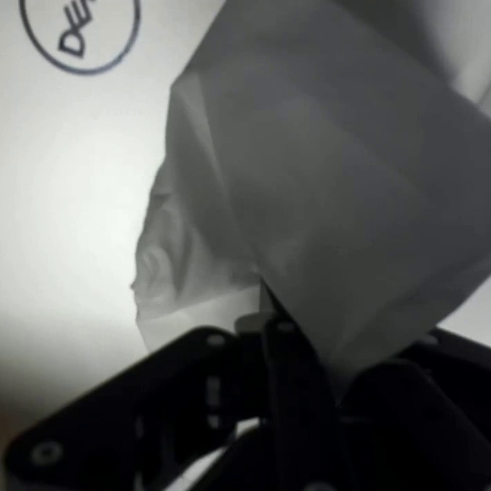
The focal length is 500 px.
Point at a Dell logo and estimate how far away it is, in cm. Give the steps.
Location: (82, 31)
Opposite edges: (29, 37), (135, 37)
Span in pixels = 135 − 29 = 106 px
Physical span ≈ 3.4 cm
Distance = focal length × physical span / span in pixels = 500 × 3.4 / 106 = 16.0 cm
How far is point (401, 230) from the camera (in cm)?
11.5
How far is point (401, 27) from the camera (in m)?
0.144
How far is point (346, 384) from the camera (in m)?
0.109
